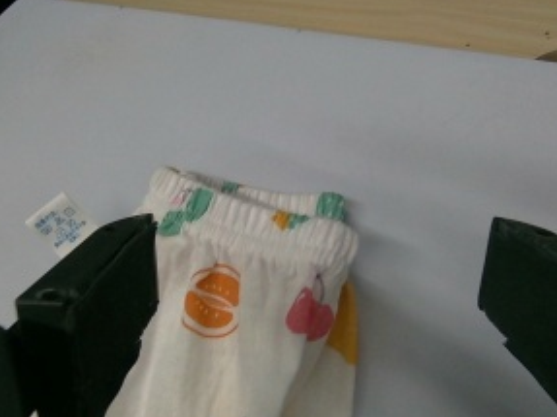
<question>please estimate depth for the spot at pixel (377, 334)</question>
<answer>Close to 146 mm.</answer>
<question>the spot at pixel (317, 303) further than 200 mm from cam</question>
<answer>No.</answer>
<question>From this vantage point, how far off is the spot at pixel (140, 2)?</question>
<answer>The camera is 417 mm from the spot at pixel (140, 2).</answer>
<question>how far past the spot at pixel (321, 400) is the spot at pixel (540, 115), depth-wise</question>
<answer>The spot at pixel (540, 115) is 31 mm farther back.</answer>
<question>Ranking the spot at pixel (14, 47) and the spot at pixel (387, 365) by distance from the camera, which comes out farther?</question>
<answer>Looks like the spot at pixel (14, 47).</answer>
